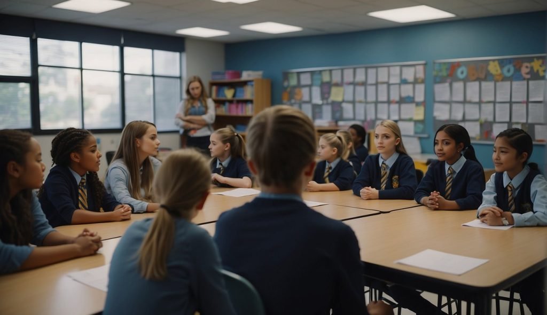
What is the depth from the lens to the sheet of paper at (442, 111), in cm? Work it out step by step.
Opposite edges: (441, 102), (441, 120)
Physical size parallel to the image plane ~ 22.7 cm
Apparent size = 120 - 102 = 18 px
Focal length ~ 510 px
Depth = focal length * physical size / apparent size = 510 * 22.7 / 18 = 643.2 cm
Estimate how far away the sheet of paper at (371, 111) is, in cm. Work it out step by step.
Opposite edges: (370, 103), (370, 120)
Physical size parallel to the image plane ~ 24.5 cm
Apparent size = 120 - 103 = 17 px
Depth = focal length * physical size / apparent size = 510 * 24.5 / 17 = 735.0 cm
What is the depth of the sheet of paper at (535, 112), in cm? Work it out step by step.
Opposite edges: (535, 102), (535, 123)
Physical size parallel to the image plane ~ 24.1 cm
Apparent size = 123 - 102 = 21 px
Depth = focal length * physical size / apparent size = 510 * 24.1 / 21 = 585.3 cm
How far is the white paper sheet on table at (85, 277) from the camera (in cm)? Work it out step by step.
Opposite edges: (67, 276), (109, 266)
Physical size parallel to the image plane ~ 13.8 cm
Apparent size = sqrt((109 - 67)**2 + (276 - 266)**2) = 43 px
Depth = focal length * physical size / apparent size = 510 * 13.8 / 43 = 163.7 cm
